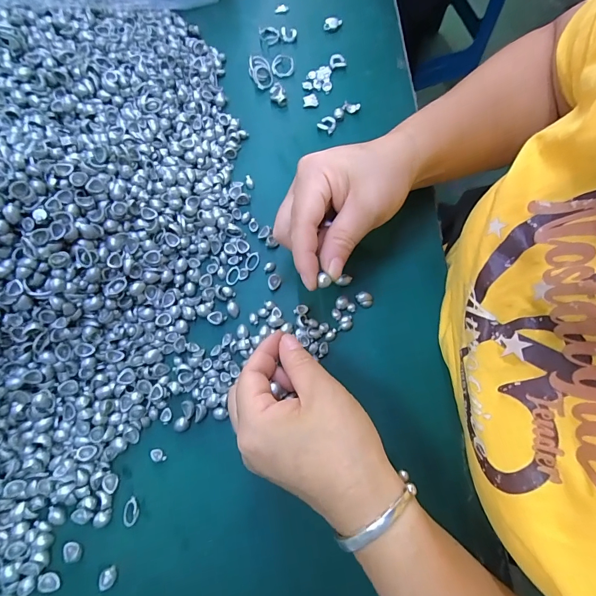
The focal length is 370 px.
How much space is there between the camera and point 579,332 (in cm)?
17.0

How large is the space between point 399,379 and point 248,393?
0.135m

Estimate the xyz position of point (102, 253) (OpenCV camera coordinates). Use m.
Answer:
(-0.145, -0.033, 0.273)

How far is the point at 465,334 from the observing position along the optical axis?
0.730ft

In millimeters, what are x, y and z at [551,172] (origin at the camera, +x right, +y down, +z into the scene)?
(139, -69, 202)

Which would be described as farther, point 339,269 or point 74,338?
point 74,338

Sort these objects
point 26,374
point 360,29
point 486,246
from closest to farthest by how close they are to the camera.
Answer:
point 486,246 → point 26,374 → point 360,29

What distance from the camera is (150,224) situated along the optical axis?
289 mm

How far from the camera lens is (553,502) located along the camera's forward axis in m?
0.160

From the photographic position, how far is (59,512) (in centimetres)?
24.7

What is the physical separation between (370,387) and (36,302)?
24.9 centimetres

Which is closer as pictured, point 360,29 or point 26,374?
point 26,374

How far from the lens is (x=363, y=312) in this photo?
293mm

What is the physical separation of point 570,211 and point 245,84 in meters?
0.304

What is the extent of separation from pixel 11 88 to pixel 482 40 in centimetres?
116.8

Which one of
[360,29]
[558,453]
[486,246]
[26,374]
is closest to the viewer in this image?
[558,453]

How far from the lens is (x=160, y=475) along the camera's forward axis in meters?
0.259

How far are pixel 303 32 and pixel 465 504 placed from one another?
44.3cm

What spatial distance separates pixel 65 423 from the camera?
0.258m

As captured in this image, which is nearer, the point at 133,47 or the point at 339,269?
the point at 339,269

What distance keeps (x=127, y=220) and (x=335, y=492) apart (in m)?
0.242

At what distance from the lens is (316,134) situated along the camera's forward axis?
13.47 inches

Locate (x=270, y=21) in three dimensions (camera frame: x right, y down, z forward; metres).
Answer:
(-0.028, -0.281, 0.373)
